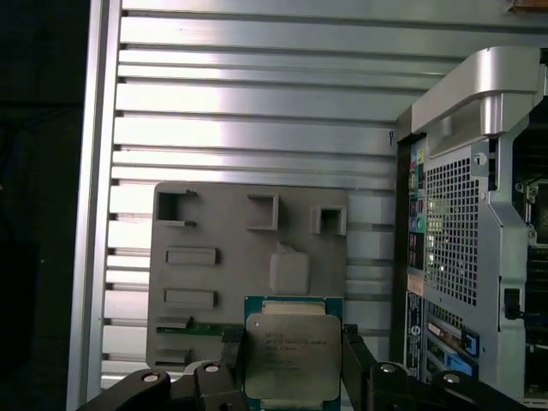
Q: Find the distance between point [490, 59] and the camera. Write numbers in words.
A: Twenty-two centimetres.
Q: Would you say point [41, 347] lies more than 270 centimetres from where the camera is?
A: No.
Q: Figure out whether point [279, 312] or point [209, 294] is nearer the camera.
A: Point [279, 312].
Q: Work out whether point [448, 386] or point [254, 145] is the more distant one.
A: Point [254, 145].
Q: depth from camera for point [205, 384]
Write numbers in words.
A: Ten centimetres.
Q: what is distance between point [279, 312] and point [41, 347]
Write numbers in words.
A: One hundred forty-two centimetres.
